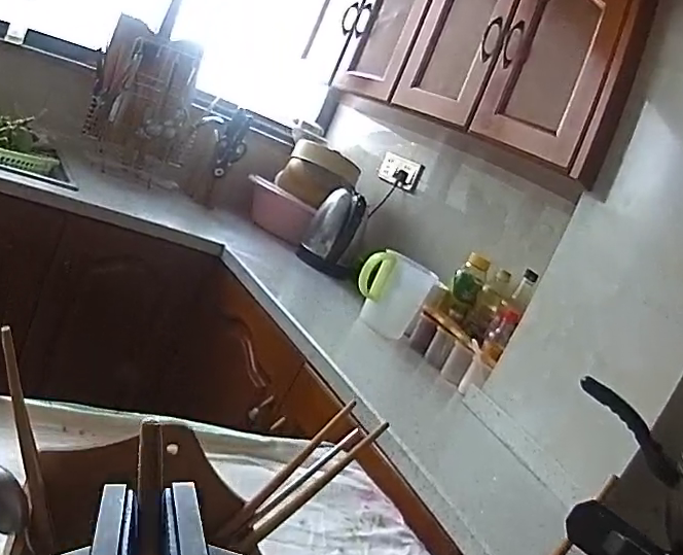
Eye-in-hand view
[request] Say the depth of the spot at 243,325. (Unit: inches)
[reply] 49.9 in
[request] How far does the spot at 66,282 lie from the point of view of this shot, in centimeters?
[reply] 127.7 cm
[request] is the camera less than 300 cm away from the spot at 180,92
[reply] yes
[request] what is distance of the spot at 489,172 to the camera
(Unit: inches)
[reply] 64.0 in
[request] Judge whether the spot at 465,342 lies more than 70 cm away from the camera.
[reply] yes
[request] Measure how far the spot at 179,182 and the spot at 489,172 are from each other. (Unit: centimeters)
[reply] 84.9 cm
